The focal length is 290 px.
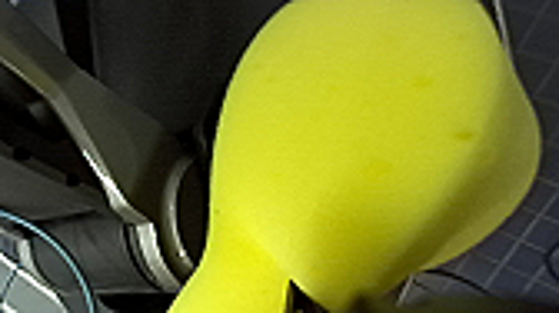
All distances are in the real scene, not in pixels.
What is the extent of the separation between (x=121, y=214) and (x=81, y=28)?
11.95 inches

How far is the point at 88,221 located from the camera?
231 millimetres

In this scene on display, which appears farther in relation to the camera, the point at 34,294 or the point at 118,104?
the point at 34,294

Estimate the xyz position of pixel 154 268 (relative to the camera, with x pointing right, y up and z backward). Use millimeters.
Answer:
(-84, -79, -209)

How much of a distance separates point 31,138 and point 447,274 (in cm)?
64.2

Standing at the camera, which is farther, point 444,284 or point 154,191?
point 444,284

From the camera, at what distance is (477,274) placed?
525mm

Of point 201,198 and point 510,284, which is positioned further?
point 510,284

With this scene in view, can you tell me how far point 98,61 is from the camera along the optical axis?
1.233ft

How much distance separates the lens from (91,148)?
179 mm

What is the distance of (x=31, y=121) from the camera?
0.18 m

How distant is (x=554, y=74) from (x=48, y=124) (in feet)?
1.96

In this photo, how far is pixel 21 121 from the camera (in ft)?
0.57

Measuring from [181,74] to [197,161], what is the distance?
133 mm

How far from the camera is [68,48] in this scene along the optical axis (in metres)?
0.35

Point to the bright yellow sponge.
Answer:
(367, 151)

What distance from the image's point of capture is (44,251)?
0.25m

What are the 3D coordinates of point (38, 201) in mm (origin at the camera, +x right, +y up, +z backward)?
(-161, -29, -199)
